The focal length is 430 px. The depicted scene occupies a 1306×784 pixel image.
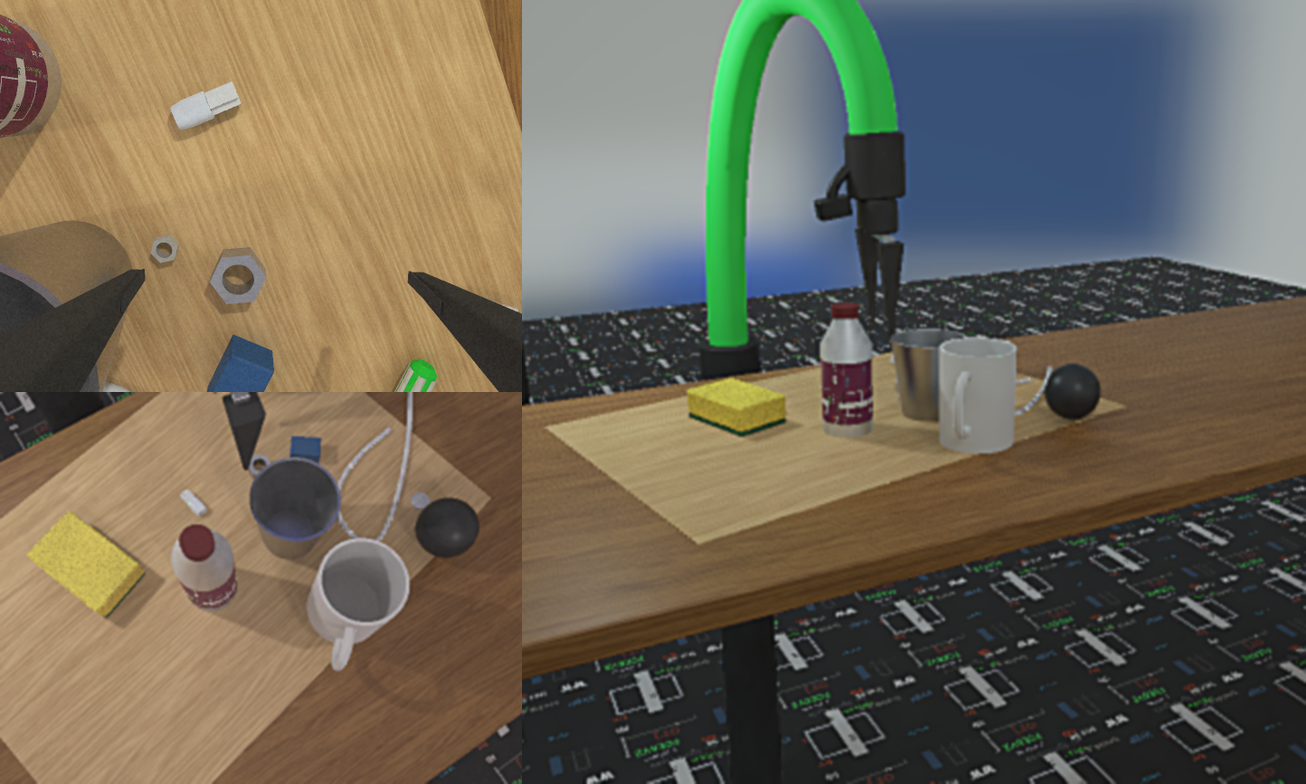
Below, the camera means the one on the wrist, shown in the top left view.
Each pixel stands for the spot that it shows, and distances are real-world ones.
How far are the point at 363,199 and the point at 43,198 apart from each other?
17.1 cm

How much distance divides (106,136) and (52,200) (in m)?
0.046

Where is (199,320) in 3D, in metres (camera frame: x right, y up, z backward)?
(-0.035, -0.070, -0.243)

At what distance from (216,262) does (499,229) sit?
15.5 centimetres

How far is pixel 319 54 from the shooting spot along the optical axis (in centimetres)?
21.6

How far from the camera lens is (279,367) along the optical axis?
0.818 feet

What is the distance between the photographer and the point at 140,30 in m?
0.212

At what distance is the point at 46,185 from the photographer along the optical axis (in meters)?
0.226

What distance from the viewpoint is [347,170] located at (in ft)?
0.749

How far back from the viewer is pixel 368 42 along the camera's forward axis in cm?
21.6

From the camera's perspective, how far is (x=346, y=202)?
9.11 inches

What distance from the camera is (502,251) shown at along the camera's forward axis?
239 mm

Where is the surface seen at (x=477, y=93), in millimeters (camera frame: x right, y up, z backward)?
(111, 53, -222)

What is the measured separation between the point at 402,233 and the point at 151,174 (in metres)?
0.139

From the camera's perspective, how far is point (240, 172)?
0.745 feet

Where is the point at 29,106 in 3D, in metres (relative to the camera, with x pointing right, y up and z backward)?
(-0.104, 0.040, -0.191)

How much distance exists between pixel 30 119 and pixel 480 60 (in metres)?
0.223

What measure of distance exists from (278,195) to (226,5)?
0.324 feet
